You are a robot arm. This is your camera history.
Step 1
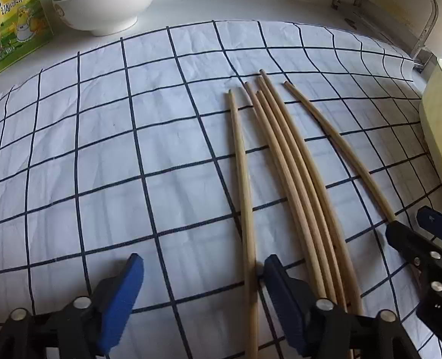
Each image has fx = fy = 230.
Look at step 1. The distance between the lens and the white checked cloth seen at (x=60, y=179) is thirteen centimetres.
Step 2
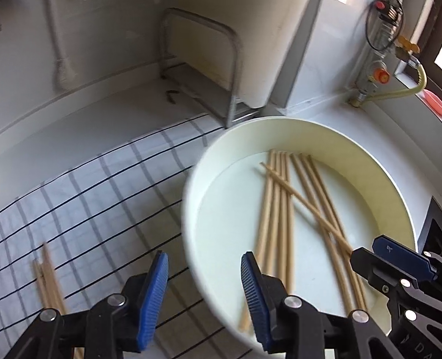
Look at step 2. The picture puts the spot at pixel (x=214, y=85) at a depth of forty-one centimetres.
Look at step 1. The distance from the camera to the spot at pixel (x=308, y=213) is thirteen centimetres.
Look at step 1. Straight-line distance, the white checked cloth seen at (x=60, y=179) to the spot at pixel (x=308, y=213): seventeen centimetres.
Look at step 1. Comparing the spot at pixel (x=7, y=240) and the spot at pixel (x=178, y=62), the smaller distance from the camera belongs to the spot at pixel (x=7, y=240).
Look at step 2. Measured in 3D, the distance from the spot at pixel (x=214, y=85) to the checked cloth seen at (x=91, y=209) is thirty centimetres.
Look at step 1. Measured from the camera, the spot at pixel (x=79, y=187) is thirteen centimetres away.
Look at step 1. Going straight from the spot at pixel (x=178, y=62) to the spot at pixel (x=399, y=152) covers twenty-three centimetres.
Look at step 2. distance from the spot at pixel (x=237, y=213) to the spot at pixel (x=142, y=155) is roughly fifteen centimetres
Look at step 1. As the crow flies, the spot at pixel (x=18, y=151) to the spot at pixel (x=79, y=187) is nine centimetres.
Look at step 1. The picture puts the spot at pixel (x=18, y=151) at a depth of fourteen centimetres.
